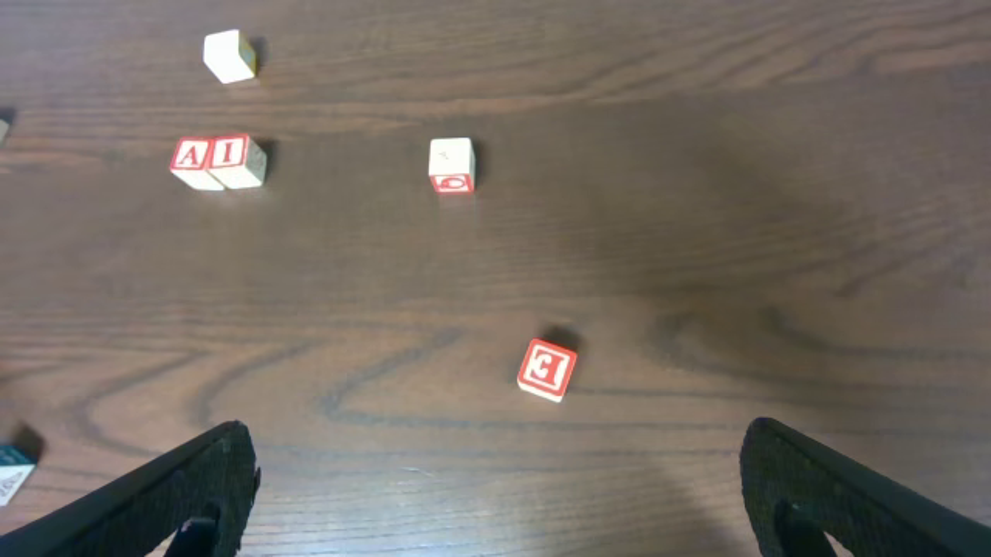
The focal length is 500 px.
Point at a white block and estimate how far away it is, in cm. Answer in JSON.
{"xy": [228, 53], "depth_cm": 42.8}
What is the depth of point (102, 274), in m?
0.400
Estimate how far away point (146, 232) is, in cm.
41.0
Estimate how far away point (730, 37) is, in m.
0.418
